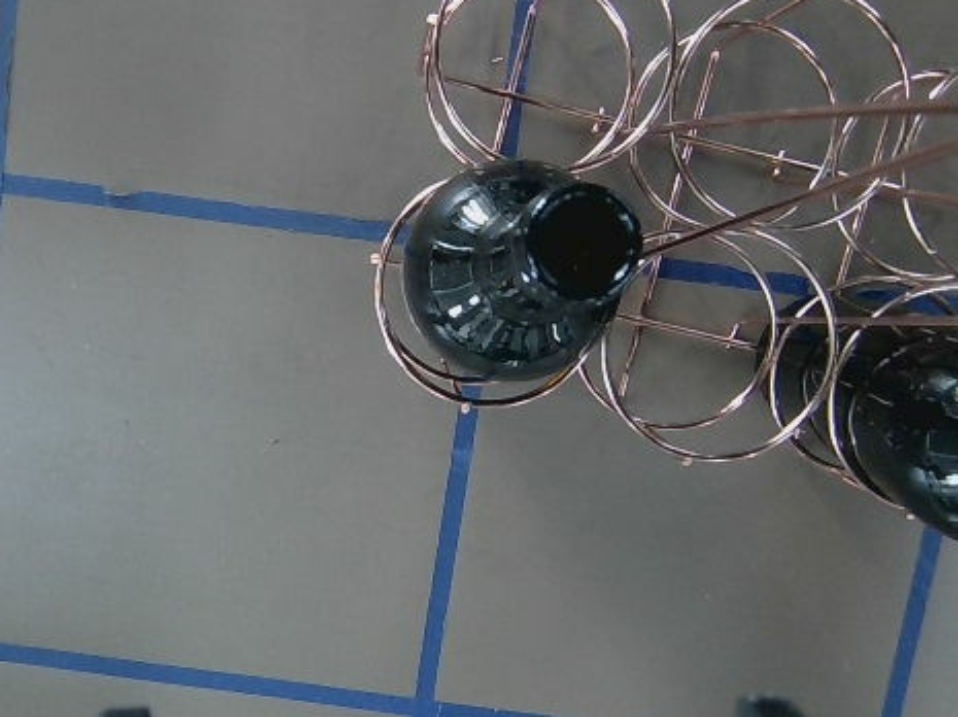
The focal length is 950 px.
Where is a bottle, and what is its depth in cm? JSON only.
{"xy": [520, 252], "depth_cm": 21.0}
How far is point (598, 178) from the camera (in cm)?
45.3
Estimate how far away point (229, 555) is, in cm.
48.4
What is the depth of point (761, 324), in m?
0.459
